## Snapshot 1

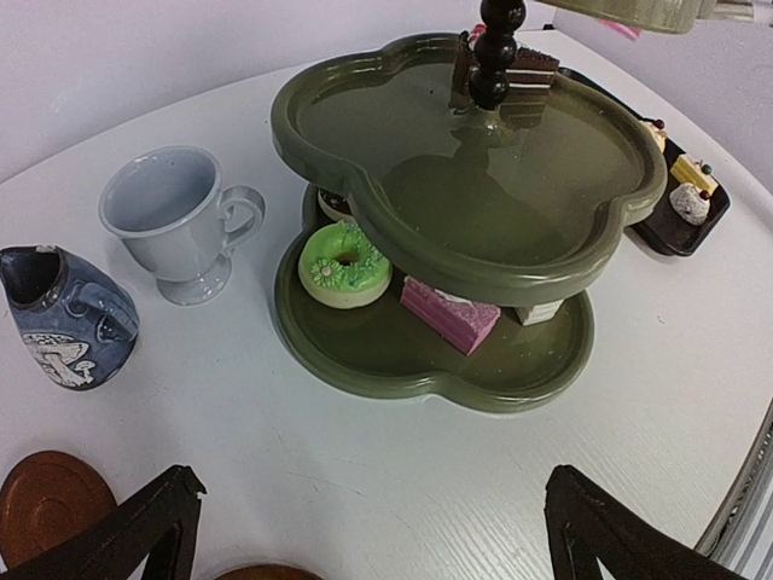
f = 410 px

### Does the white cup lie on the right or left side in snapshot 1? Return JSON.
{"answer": "left"}

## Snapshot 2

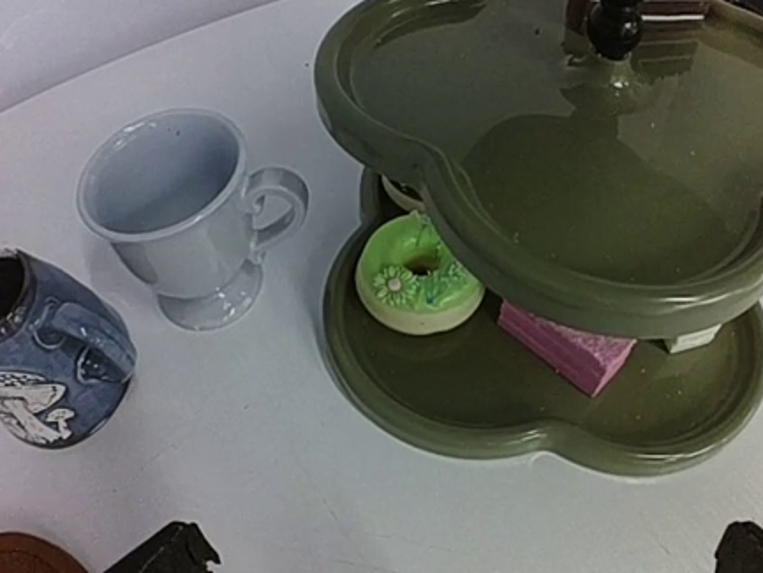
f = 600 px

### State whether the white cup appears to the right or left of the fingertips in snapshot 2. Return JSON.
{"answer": "left"}

